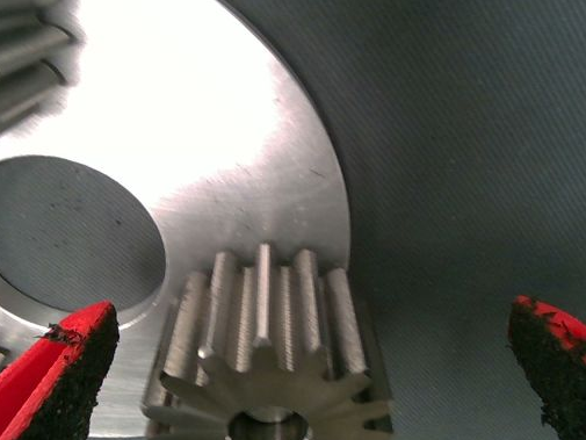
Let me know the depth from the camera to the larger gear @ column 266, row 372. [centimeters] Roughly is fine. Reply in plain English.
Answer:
Maybe 8 cm.
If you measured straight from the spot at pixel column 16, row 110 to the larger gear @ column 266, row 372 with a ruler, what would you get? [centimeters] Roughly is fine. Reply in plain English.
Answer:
Roughly 6 cm.
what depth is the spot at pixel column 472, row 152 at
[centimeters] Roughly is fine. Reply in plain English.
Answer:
10 cm or so.
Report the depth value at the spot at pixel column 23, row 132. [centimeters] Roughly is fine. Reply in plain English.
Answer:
The spot at pixel column 23, row 132 sits about 9 cm away.
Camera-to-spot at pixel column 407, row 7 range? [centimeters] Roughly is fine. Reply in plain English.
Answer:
The spot at pixel column 407, row 7 sits about 9 cm away.
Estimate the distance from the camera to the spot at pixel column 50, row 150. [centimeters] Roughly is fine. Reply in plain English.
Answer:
The camera is 9 cm from the spot at pixel column 50, row 150.
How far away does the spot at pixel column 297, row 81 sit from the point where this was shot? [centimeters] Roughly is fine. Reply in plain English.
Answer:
Looks like 9 cm.
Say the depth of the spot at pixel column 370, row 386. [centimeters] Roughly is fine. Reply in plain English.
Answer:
About 9 cm from the camera.
